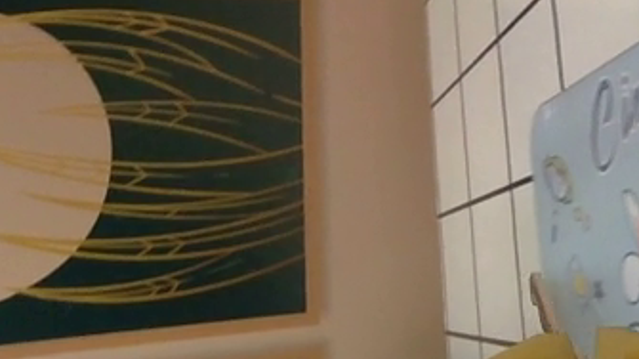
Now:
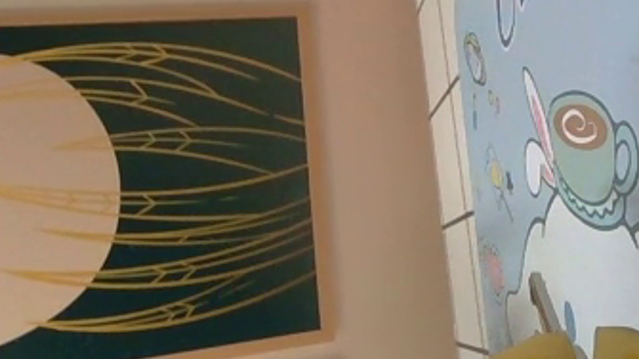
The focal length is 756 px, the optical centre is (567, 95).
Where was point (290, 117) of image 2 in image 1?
[288, 98]
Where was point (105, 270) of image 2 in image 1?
[91, 239]
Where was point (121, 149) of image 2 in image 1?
[114, 118]
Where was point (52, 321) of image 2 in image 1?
[32, 288]
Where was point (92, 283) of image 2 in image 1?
[76, 252]
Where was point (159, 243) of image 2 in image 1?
[147, 215]
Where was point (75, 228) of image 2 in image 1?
[63, 194]
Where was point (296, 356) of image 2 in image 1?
[279, 338]
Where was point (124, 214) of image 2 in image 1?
[114, 184]
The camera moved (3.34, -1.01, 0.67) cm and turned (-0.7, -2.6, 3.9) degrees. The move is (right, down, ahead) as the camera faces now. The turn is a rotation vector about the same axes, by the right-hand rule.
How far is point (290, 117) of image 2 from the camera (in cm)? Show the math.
Same point in image 1: (288, 98)
Lens distortion: small
Without the rotation = (288, 98) rotated by (0.7, 2.6, -3.9) degrees = (327, 106)
Disparity in x = 327 - 290 = 37 px
Pixels from centre = 327 - 567 = -240 px
Depth = (focal length × move right - pixels from centre × move ahead) / disparity = (756 × 3.34 - (-240) × 0.67) / 37 = (2525.04 - (-160.8)) / 37 = 2685.84 / 37 = 72.6 cm
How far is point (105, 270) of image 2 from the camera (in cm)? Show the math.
Same point in image 1: (91, 239)
Lens distortion: too large to triangulate
Depth ≈ 65.2 cm
